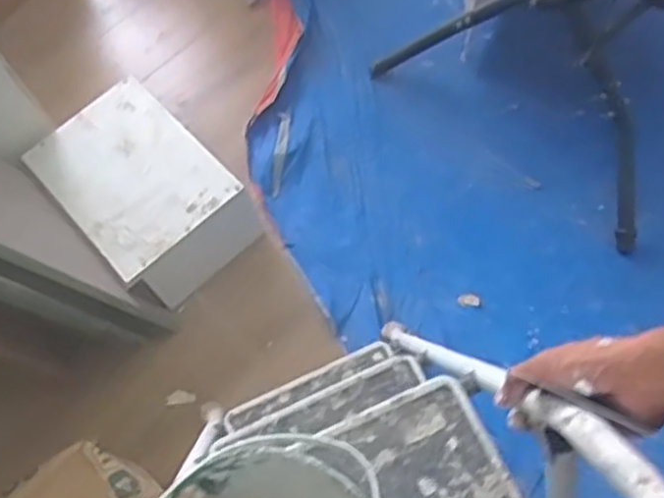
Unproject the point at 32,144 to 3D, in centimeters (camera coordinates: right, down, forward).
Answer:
(-60.4, -21.0, 155.4)

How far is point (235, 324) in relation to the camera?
5.149 feet

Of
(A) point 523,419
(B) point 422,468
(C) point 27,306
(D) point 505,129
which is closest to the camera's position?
(A) point 523,419

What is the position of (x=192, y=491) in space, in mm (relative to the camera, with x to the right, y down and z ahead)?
(-100, 172, 552)

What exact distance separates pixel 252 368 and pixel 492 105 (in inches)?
30.94

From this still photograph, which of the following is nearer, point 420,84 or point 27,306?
point 27,306

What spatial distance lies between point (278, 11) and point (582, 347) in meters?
1.49

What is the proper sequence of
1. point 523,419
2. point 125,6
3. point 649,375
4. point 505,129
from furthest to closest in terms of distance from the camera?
point 125,6 > point 505,129 > point 523,419 > point 649,375

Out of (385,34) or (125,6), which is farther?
(125,6)

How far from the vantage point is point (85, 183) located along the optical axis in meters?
1.55

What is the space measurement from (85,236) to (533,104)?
3.265 feet

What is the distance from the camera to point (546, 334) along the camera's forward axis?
1.50 meters

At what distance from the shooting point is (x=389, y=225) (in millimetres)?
1637

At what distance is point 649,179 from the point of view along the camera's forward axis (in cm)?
156.7

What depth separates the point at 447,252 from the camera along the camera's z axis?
159.9 centimetres

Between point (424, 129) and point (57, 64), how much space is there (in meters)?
1.05

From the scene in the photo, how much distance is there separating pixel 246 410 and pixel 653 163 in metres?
0.94

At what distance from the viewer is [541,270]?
1.56 meters

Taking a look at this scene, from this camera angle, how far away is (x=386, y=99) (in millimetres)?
1805

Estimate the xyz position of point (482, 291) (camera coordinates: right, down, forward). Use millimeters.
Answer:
(303, 85, 1559)

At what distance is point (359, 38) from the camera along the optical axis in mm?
1864

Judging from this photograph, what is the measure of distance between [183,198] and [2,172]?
1.130 ft

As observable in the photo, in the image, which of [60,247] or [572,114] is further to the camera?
[572,114]
